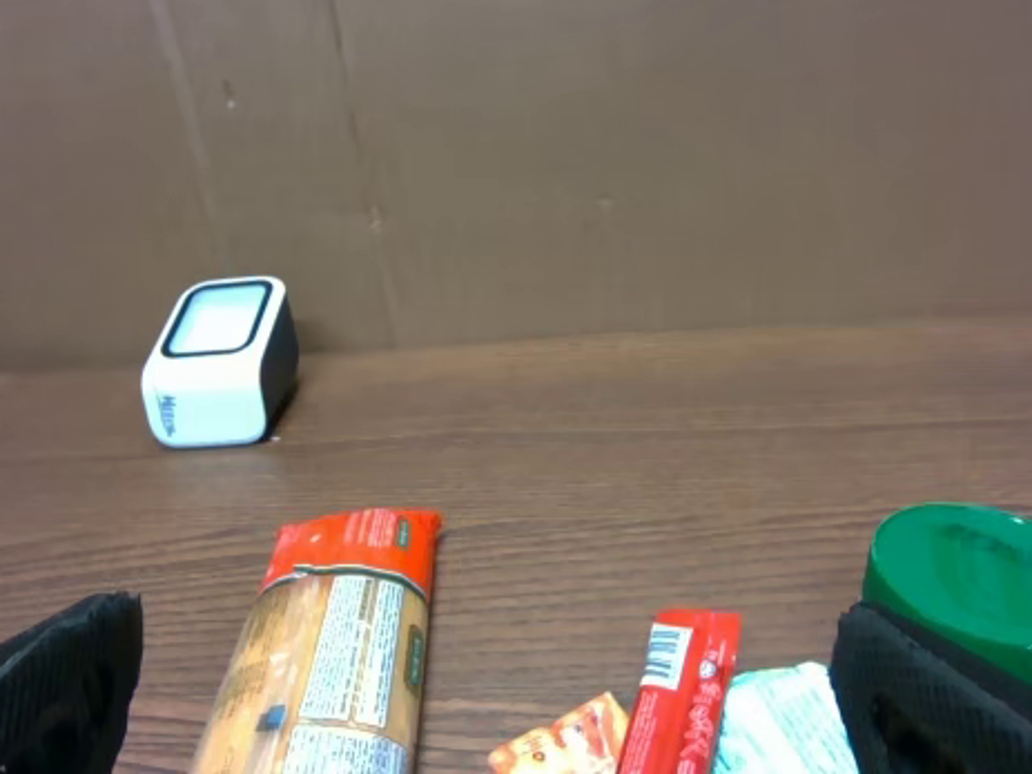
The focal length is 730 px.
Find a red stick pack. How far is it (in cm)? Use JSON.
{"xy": [678, 683], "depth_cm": 25.8}
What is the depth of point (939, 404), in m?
0.470
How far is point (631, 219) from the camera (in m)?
0.590
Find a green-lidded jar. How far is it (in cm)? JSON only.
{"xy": [990, 589], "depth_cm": 22.1}
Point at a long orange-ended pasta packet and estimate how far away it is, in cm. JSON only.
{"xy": [330, 663], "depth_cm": 28.6}
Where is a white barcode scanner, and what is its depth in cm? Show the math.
Location: (221, 362)
Opposite edges: (145, 362), (299, 362)
Span in the image = 299 − 145 = 154 px
True span ≈ 11.4 cm
Distance from the camera = focal length × true span ÷ span in the image = 730 × 11.4 ÷ 154 = 54.0 cm
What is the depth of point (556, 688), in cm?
30.5
